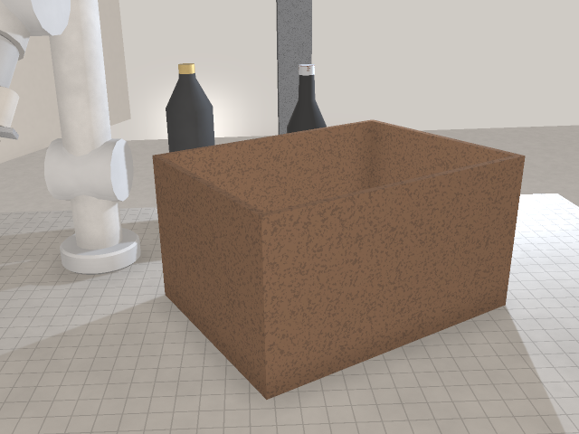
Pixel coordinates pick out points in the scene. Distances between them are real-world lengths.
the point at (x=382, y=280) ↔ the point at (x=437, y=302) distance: 11.3 centimeters.
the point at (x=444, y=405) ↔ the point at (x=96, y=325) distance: 46.9 centimeters.
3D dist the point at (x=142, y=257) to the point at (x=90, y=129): 24.5 centimeters.
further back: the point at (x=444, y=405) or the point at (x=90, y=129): The point at (x=90, y=129).
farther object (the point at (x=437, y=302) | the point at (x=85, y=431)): The point at (x=437, y=302).
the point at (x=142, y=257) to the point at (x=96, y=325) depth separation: 21.7 centimeters.
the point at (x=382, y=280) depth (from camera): 72.3 centimeters.
